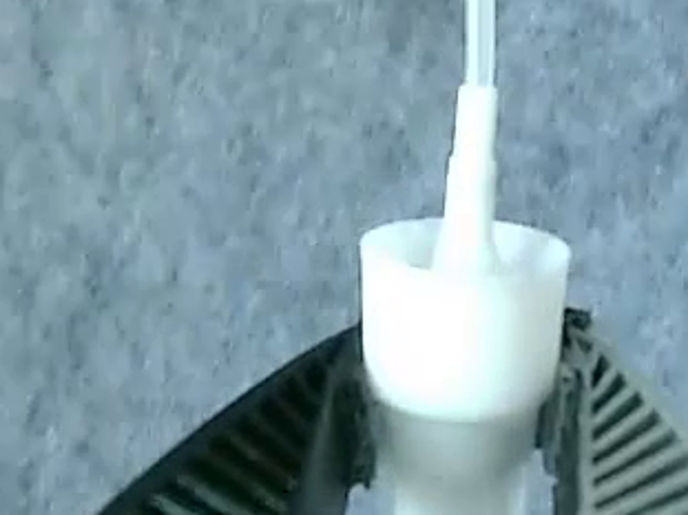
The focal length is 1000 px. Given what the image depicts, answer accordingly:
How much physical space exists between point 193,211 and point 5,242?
54mm

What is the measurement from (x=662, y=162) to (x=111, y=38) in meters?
0.125

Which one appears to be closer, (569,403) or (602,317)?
(569,403)

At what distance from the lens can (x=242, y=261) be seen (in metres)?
0.244

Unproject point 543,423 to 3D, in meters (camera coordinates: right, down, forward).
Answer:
(0.025, 0.021, 0.126)

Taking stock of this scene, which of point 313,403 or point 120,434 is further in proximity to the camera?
point 120,434

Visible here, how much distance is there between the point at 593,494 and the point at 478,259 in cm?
3.2

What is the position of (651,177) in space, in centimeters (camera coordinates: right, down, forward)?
(6.5, -1.7, 20.5)

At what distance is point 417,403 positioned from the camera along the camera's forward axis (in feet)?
0.400

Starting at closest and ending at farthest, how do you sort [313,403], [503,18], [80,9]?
1. [313,403]
2. [503,18]
3. [80,9]

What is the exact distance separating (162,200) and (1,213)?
4.5 centimetres

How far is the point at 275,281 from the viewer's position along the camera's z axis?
0.243 m

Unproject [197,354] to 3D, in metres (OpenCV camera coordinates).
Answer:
(-0.037, 0.024, 0.258)

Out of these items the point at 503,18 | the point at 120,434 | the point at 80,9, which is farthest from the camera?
the point at 120,434

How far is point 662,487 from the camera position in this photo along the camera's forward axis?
0.326ft

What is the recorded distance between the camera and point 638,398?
0.114 metres

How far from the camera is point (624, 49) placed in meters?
0.196

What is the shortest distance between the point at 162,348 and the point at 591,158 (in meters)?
0.120

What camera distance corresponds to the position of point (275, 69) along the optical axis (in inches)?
8.73

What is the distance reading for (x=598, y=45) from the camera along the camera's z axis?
0.649 feet

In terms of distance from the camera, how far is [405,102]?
21.5 centimetres

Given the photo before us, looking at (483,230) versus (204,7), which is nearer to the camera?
(483,230)
